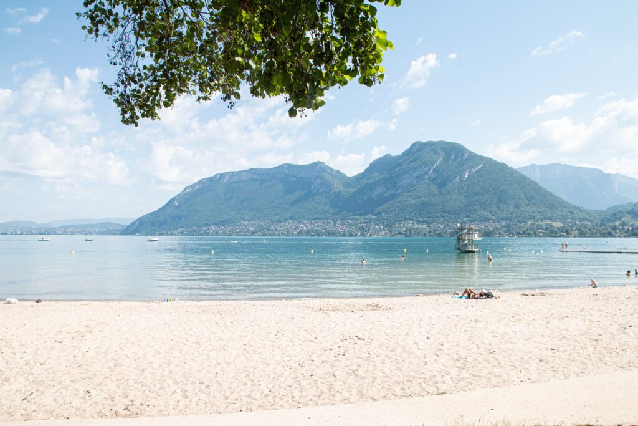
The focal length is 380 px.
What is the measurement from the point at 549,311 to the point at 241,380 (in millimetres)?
13674

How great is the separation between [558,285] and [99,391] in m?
35.6

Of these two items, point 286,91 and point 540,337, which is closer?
point 286,91

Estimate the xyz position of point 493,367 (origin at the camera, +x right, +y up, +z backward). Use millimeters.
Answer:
(4149, -3653, -9062)

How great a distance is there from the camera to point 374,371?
29.1ft

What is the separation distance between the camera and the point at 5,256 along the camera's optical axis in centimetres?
7431

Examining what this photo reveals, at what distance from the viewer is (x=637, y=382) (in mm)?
6270

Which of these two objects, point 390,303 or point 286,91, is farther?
point 390,303

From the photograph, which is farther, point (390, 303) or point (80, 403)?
point (390, 303)

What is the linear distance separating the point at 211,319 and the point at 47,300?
55.8 feet

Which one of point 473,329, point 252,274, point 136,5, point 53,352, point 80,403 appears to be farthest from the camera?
point 252,274

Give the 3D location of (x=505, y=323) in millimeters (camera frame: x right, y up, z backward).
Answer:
(6618, -3911, -13539)

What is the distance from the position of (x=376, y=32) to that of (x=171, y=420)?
592 centimetres

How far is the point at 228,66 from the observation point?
4574 millimetres

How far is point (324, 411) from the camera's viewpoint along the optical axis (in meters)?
5.80

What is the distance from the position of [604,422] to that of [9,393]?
1043cm

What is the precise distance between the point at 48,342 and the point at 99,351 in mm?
2037

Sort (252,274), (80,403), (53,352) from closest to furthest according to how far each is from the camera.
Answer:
(80,403), (53,352), (252,274)

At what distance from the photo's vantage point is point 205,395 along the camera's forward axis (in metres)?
7.81

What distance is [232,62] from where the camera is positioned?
452cm

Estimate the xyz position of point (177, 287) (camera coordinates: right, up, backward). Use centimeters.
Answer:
(-1204, -638, -3256)

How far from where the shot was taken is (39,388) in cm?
814

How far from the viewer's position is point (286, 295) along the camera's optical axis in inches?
1086
